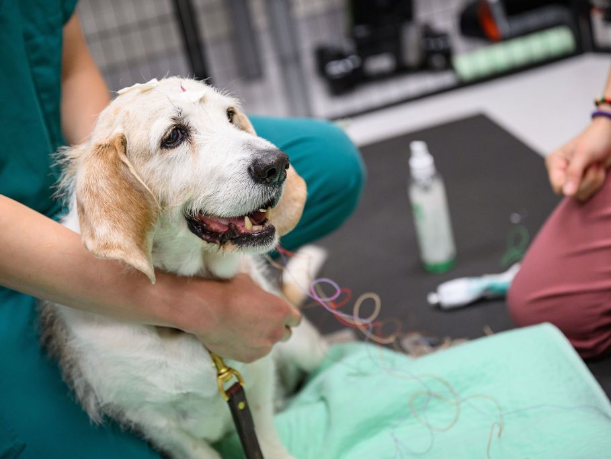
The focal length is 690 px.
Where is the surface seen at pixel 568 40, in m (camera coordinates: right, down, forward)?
(1.14, -0.82, 3.01)

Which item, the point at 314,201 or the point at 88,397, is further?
the point at 314,201

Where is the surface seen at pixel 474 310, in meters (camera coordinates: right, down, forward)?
(0.38, 0.18, 1.55)

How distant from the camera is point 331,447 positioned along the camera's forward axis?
46.4 inches

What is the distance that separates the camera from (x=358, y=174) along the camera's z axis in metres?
1.45

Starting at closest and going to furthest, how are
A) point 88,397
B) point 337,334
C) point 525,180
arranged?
point 88,397 < point 337,334 < point 525,180

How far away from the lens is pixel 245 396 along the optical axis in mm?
1020

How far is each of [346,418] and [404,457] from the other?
0.46ft

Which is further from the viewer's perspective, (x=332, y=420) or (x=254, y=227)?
(x=332, y=420)

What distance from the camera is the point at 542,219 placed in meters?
1.84

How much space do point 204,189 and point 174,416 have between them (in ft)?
1.22

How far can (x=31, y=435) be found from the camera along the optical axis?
39.6 inches

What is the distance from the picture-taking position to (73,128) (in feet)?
4.25

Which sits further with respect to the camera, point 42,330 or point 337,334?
point 337,334

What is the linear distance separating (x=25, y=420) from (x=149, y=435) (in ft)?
0.59

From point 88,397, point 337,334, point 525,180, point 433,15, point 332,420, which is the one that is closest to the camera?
point 88,397

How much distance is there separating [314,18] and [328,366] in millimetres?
2772

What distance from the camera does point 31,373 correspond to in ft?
3.42

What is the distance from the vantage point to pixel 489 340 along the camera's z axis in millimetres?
1266

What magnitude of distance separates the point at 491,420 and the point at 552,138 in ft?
4.69

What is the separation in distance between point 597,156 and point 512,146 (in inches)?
45.6

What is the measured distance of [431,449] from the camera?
110 centimetres

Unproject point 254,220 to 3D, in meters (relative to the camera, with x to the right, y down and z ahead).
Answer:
(-0.07, -0.01, 0.95)
